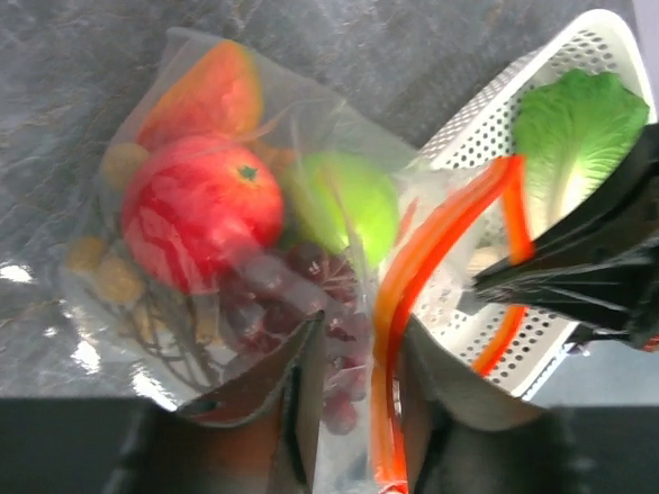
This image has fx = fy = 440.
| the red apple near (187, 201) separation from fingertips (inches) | 4.0 |
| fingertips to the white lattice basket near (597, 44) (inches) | 16.2 |
